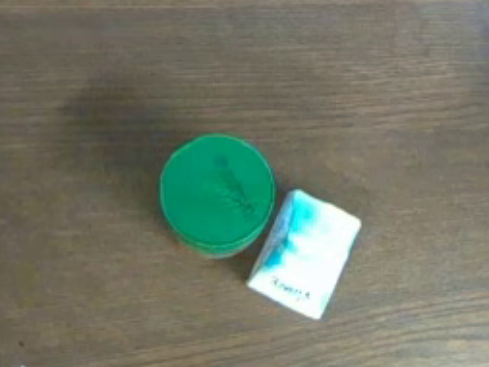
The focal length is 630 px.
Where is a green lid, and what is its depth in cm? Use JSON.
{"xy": [217, 186], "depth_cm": 36.3}
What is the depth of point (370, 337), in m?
0.45
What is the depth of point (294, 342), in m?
0.44
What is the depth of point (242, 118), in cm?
45.7
